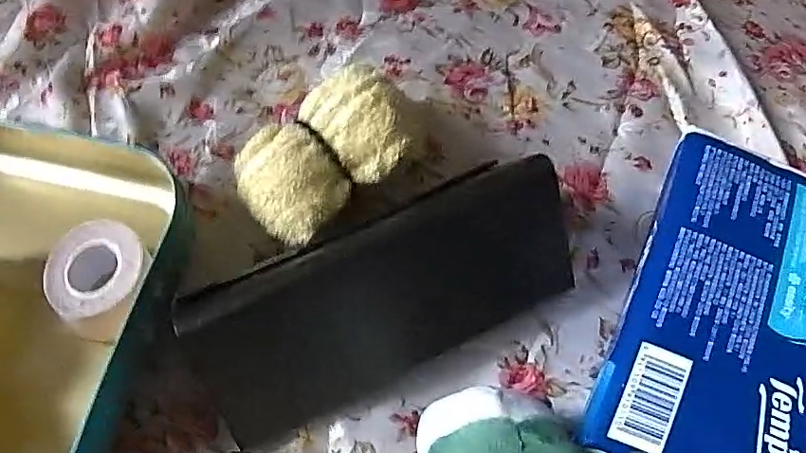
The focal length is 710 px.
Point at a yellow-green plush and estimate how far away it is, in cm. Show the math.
Location: (351, 134)
Edges: (251, 212), (401, 91)
Span in the image = √((401 − 251)² + (212 − 91)²) = 193 px
True span ≈ 8.4 cm
Depth = focal length × true span / span in the image = 710 × 8.4 / 193 = 30.9 cm
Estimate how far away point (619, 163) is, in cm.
35.4
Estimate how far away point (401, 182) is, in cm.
33.7
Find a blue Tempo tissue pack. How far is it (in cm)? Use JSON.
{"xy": [720, 372], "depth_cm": 25.3}
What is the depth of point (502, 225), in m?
0.289
